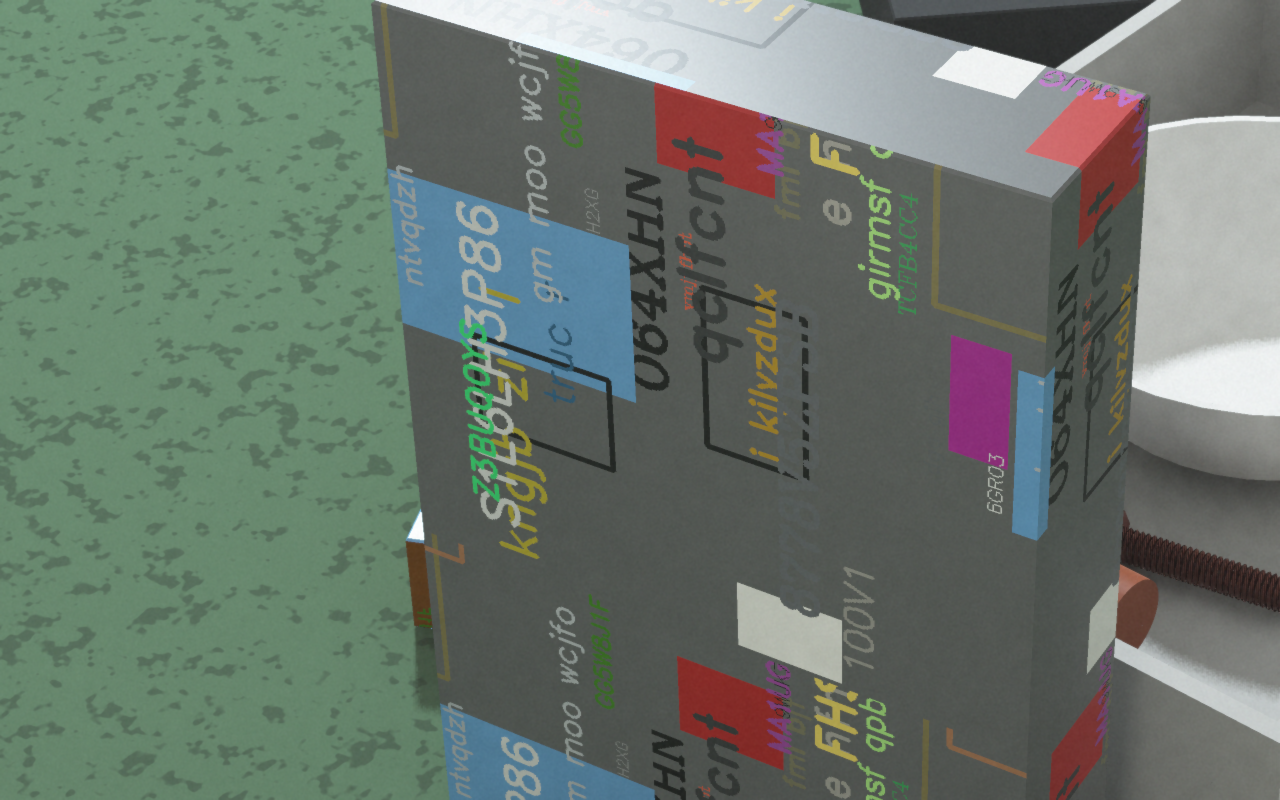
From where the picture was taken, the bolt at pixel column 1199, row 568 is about 105 centimetres away.
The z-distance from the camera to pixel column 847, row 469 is 82 centimetres.
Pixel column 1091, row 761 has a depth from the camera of 89 centimetres.
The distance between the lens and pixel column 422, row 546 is 104 centimetres.
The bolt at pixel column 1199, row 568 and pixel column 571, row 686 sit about 24 centimetres from each other.
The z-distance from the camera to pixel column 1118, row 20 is 127 centimetres.
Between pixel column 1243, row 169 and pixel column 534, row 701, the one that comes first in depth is pixel column 534, row 701.
